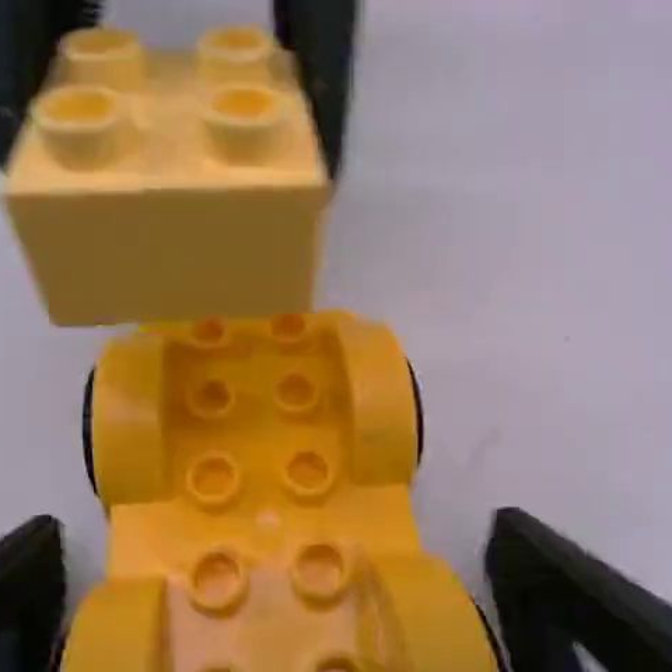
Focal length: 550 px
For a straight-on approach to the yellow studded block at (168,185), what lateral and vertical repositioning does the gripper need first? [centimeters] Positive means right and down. [-1.1, -6.3]
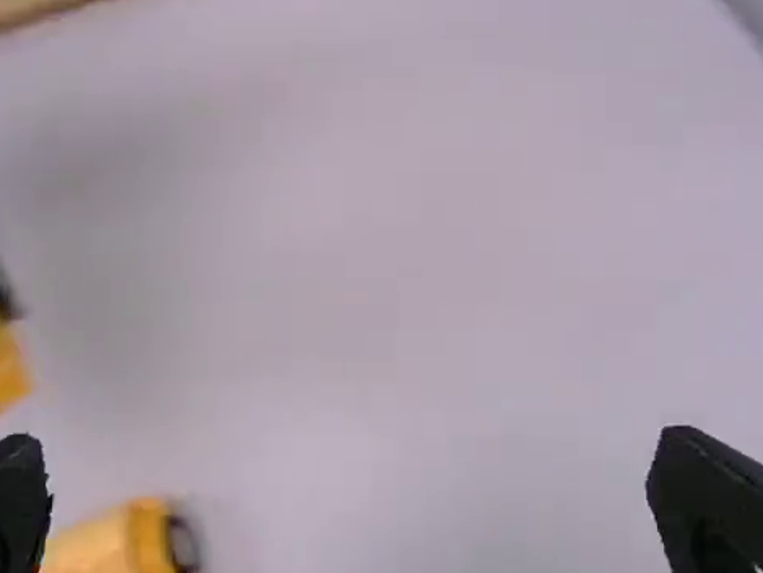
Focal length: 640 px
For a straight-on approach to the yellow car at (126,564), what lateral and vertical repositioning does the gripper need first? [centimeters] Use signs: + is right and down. [-8.6, 14.9]
